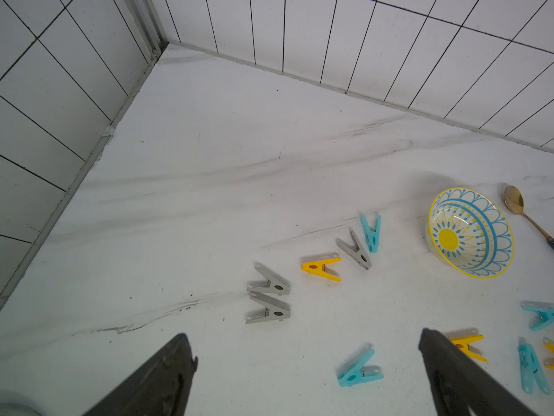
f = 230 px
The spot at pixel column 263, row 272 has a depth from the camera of 12.5 inches.
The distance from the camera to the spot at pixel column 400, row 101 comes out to 17.6 inches.
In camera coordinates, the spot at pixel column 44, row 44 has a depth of 13.2 inches.
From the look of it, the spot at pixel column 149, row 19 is 17.7 inches from the camera.
